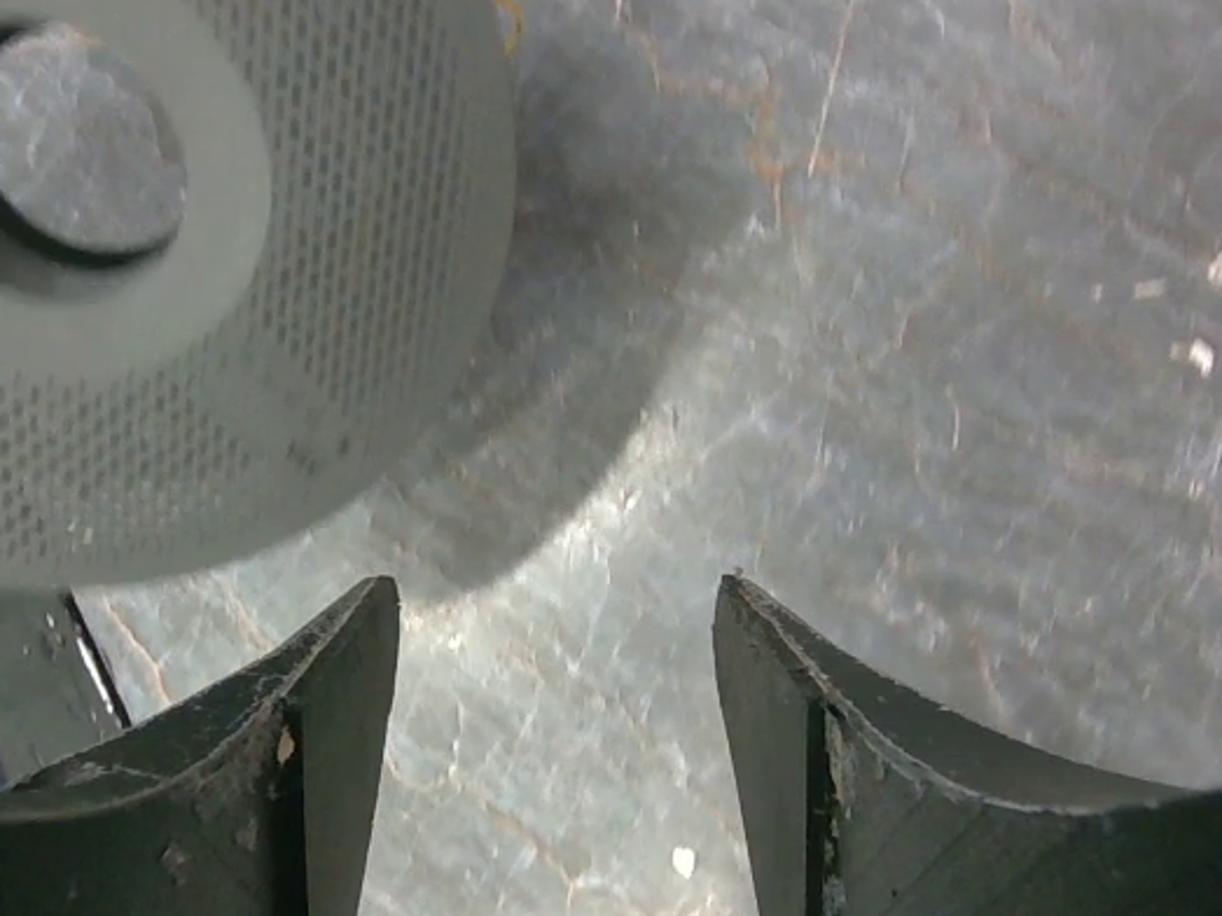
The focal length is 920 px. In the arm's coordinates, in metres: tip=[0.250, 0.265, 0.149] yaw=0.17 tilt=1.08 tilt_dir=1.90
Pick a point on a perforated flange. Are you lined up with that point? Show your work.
Perforated flange: pixel (43, 421)
Where the gripper would land if it went straight down: (685, 625)
Offset right in the picture ≈ -0.124 m
Offset up in the picture ≈ 0.045 m
Picture right, in the arm's axes = (cos(yaw), sin(yaw)) = (cos(0.17), sin(0.17)) = (0.986, 0.169)
Picture up, in the arm's axes = (-sin(yaw), cos(yaw)) = (-0.169, 0.986)
Move = offset right × picture right + offset up × picture up = -0.124 × (0.986, 0.169) + 0.045 × (-0.169, 0.986) = (-0.130, 0.023) m
Target = tip + move = (0.250, 0.265) + (-0.130, 0.023) = (0.120, 0.288) m
Length of the move = √((-0.130)² + 0.023²) = 0.132 m
Lined up (within 0.02 m)? 0.132 ≥ 0.02, so no
